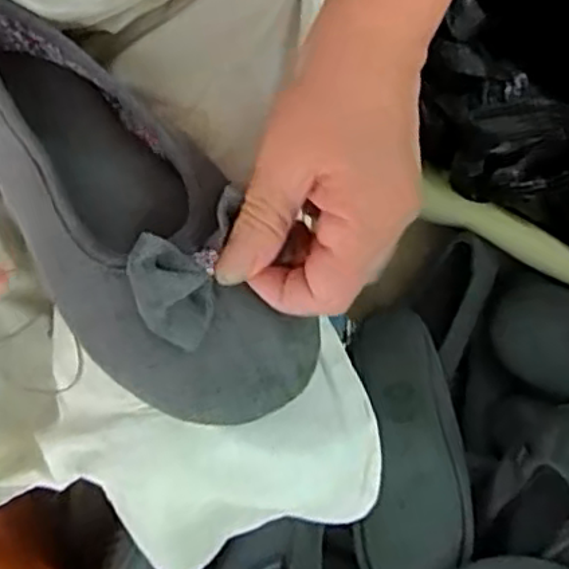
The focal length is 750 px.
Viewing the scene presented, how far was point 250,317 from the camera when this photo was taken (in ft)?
1.08

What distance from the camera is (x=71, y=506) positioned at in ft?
2.42

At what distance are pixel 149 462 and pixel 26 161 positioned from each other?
6.05 inches

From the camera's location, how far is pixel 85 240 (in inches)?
13.10

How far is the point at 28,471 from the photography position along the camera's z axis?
1.491ft

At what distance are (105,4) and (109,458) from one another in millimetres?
219

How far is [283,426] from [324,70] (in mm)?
179

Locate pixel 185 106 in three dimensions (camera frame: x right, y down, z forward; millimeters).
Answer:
(-51, -92, 373)

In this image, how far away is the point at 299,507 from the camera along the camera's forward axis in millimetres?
405

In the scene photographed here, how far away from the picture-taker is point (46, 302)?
1.528ft

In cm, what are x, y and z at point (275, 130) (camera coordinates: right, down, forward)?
(-0.4, -6.5, 30.5)

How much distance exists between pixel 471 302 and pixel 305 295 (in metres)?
0.47

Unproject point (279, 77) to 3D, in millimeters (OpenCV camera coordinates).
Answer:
(-3, -113, 392)

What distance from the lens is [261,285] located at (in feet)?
1.07

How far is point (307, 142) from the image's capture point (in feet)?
0.98

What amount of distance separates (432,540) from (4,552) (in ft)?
1.17

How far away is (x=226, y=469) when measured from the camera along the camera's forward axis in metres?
0.38
